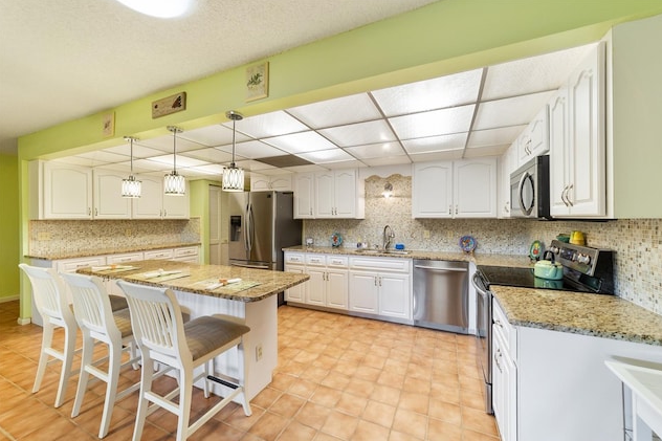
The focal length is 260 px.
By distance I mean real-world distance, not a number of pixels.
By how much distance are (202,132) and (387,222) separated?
107 inches

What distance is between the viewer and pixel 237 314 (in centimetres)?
191

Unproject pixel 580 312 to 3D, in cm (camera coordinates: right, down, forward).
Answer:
(120, 45, 126)

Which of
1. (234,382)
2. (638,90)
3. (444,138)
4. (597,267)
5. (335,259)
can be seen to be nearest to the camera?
(638,90)

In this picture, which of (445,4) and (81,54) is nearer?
(445,4)

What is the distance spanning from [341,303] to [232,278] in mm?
2010

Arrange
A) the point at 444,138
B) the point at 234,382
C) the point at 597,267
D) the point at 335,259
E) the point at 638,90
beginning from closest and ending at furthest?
1. the point at 638,90
2. the point at 597,267
3. the point at 234,382
4. the point at 444,138
5. the point at 335,259

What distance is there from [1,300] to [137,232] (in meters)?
2.05

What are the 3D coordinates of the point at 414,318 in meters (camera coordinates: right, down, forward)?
(1.03, 1.22, 3.25)

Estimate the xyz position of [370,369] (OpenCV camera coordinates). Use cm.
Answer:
(35, 132, 234)

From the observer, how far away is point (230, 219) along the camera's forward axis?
14.5ft

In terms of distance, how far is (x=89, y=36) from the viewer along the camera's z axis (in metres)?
1.47

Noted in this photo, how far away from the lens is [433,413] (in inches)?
71.3

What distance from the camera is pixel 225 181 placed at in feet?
6.47

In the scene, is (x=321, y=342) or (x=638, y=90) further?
(x=321, y=342)

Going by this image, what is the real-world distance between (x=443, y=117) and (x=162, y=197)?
4885 mm

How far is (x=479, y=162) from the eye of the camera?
3.22m

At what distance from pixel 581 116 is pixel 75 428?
337 cm

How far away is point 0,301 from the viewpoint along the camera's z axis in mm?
4127

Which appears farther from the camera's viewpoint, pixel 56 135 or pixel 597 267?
pixel 56 135

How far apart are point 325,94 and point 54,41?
1.58m

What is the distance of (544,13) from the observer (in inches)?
43.1

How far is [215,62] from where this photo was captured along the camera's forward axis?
5.66 ft
